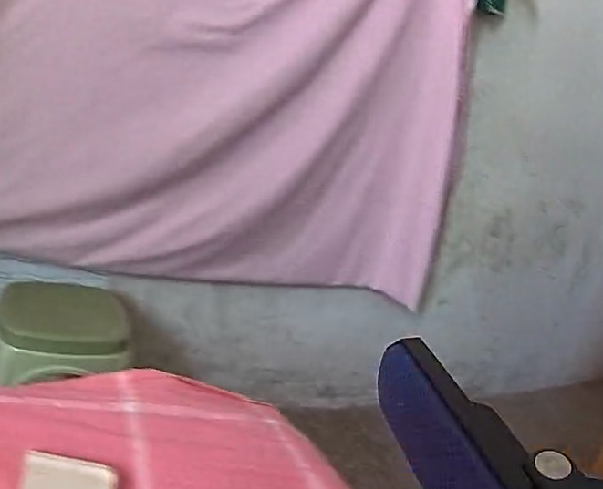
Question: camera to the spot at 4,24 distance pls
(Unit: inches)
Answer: 32.8 inches.

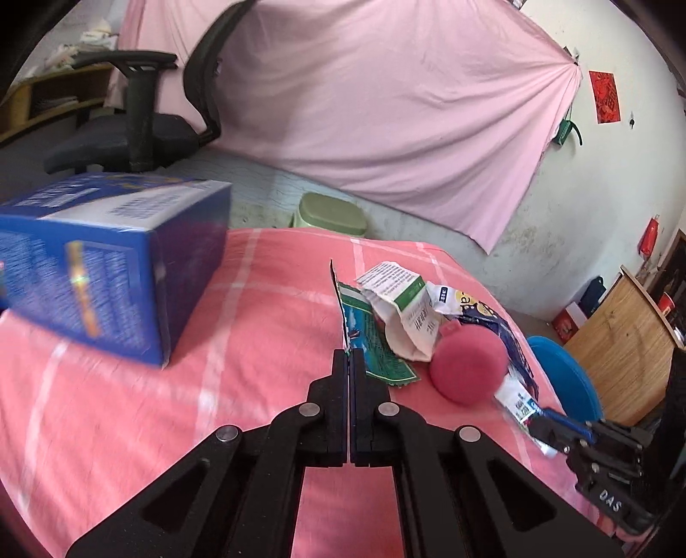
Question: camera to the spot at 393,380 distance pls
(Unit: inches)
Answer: 6.0 inches.

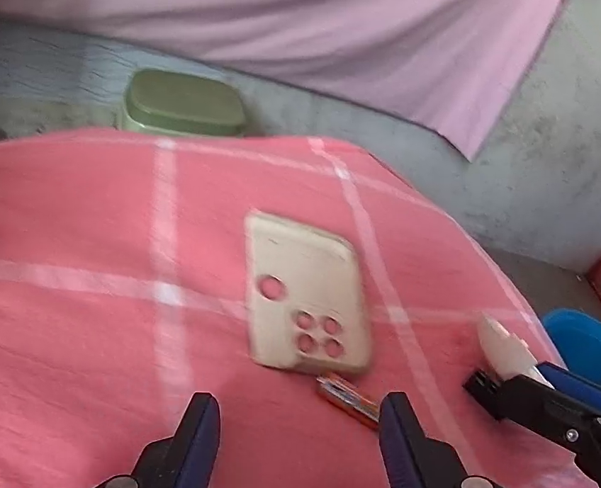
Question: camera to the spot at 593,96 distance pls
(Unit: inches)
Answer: 46.0 inches.

